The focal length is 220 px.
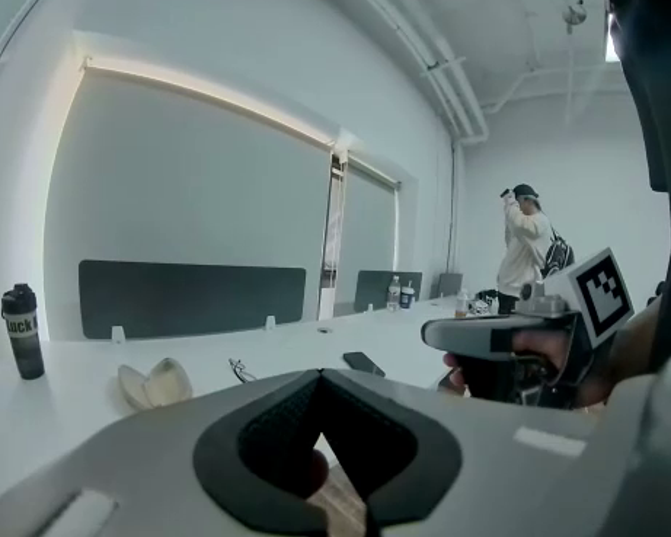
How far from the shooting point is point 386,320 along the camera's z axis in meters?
1.149

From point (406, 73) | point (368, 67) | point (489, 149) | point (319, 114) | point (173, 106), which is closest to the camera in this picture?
point (173, 106)

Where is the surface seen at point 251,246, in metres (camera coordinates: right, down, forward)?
(-0.387, -0.101, 0.961)

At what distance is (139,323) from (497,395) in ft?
2.729

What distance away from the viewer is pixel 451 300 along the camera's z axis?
6.588 feet

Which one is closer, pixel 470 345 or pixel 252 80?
pixel 470 345

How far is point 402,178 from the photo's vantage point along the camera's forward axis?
1.769 m

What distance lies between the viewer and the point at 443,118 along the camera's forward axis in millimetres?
2332

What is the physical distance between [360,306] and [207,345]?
0.824 metres

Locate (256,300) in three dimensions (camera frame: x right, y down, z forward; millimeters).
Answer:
(-299, 123, 800)

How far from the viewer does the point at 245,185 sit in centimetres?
90.8

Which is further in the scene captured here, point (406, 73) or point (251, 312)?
point (406, 73)

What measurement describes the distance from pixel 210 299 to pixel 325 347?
0.432 metres

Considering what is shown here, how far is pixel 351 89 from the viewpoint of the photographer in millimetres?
1148

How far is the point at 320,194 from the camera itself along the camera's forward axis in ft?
4.018

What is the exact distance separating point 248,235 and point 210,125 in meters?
0.514

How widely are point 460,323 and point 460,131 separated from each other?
3385mm

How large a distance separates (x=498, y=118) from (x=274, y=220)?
3374 mm

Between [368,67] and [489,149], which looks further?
[489,149]

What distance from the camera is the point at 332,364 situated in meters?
0.628

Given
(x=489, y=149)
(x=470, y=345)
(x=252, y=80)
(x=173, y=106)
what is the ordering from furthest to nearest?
(x=489, y=149)
(x=252, y=80)
(x=173, y=106)
(x=470, y=345)

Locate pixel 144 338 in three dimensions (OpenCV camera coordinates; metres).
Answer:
(-0.596, 0.221, 0.536)

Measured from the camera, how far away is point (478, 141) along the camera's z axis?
8.054 feet
